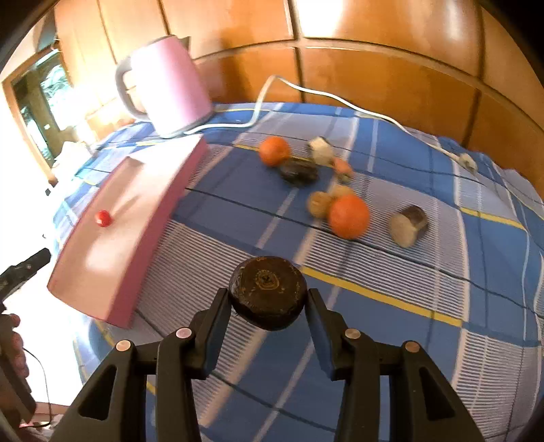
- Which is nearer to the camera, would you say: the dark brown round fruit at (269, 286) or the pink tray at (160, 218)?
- The dark brown round fruit
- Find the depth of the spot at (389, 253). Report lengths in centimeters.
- 16.9 cm
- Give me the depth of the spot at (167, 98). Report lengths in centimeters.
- 32.7 cm
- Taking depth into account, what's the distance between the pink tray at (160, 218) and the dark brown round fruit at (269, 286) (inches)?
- 6.3 in
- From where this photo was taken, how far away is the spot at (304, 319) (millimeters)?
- 146 mm
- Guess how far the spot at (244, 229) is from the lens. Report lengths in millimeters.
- 208 mm
